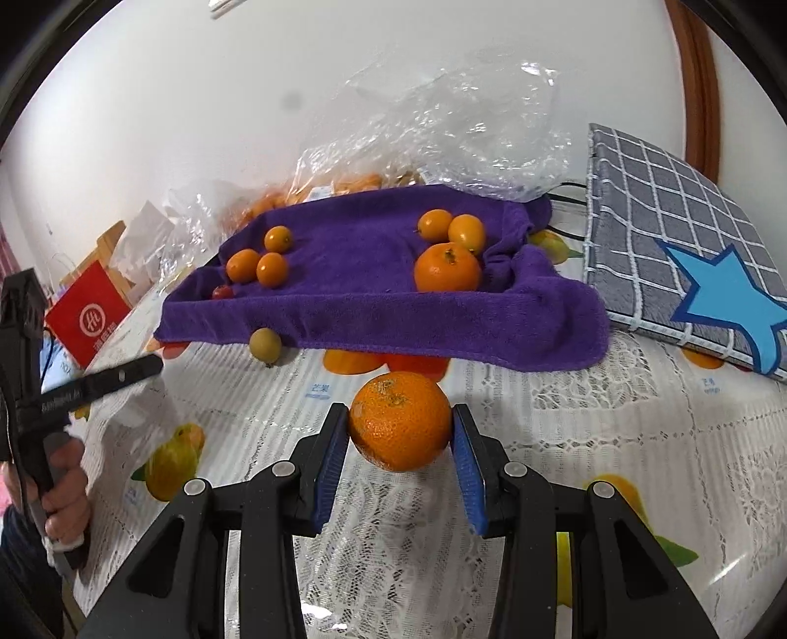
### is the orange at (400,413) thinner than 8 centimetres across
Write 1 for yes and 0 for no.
1

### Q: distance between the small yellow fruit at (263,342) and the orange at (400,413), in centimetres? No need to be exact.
13 centimetres.

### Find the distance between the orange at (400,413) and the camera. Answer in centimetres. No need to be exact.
10 centimetres.

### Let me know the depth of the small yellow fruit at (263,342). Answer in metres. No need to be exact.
0.19 metres.

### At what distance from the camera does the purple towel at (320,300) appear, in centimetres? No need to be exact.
18 centimetres.

